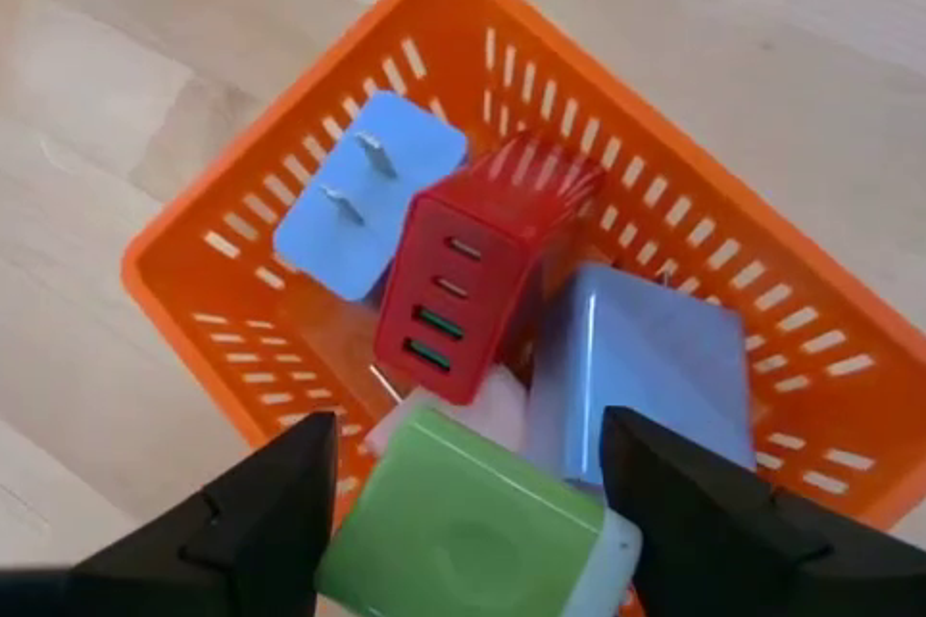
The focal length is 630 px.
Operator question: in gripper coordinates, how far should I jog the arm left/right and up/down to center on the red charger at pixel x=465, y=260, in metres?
Left: 0.001 metres / up: 0.027 metres
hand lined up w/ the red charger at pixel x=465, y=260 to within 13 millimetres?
Nope
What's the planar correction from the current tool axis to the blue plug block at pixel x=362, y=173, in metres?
Left: 0.023 metres / up: 0.040 metres
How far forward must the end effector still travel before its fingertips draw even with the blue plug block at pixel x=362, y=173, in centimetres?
Approx. 4.9 centimetres
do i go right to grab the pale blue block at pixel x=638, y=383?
Yep
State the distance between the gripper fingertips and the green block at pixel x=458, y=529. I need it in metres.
Approx. 0.033 metres
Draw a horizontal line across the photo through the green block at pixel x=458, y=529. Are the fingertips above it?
Yep
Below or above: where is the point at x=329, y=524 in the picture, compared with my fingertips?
Below
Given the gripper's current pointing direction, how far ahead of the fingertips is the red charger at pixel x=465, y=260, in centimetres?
Approx. 2.2 centimetres
